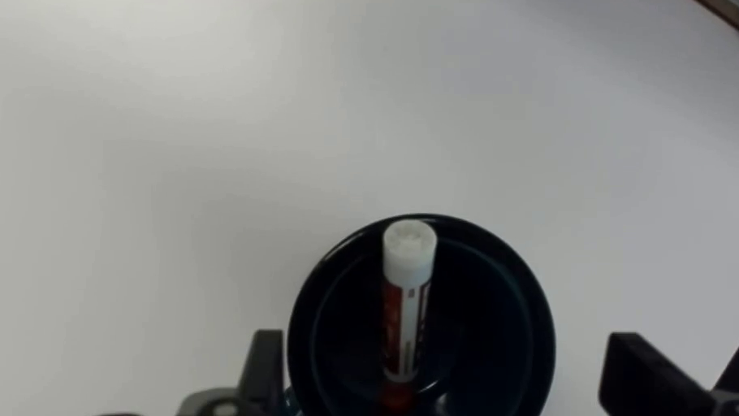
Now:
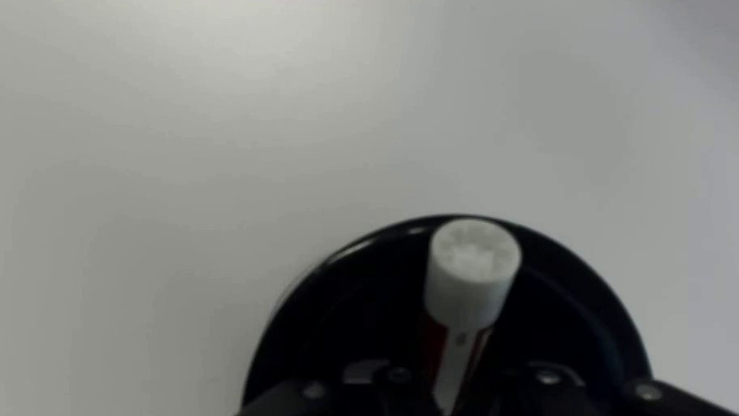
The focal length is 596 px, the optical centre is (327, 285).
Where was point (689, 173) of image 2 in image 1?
[581, 125]
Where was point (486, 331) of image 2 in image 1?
[426, 286]
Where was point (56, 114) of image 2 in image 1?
[118, 211]
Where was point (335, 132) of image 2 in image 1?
[311, 169]
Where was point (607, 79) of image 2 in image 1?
[500, 73]
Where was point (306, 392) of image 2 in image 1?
on the gripper
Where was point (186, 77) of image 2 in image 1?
[197, 160]
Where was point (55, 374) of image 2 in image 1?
[165, 387]
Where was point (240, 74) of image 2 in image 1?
[234, 147]
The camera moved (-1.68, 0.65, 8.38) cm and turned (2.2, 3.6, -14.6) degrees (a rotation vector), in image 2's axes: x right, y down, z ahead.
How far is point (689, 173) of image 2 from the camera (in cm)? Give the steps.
Match in image 1: (581, 125)
Lens distortion: small
Without the rotation = (581, 125) rotated by (-2.2, -3.6, 14.6) degrees = (564, 215)
Disparity in x = 564 - 689 = -125 px
Pixels from centre = 564 - 327 = 237 px
Depth = (focal length * move right - pixels from centre * move ahead) / disparity = (596 * (-1.68) - 237 * 8.38) / (-125) = (-1001.28 - 1986.06) / (-125) = -2987.34 / (-125) = 23.9 cm
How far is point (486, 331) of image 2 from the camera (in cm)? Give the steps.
Match in image 1: (426, 286)
Lens distortion: small
Without the rotation = (426, 286) rotated by (-2.2, -3.6, 14.6) degrees = (382, 329)
Disparity in x = 382 - 486 = -104 px
Pixels from centre = 382 - 327 = 55 px
Depth = (focal length * move right - pixels from centre * move ahead) / disparity = (596 * (-1.68) - 55 * 8.38) / (-104) = (-1001.28 - 460.9) / (-104) = -1462.18 / (-104) = 14.1 cm
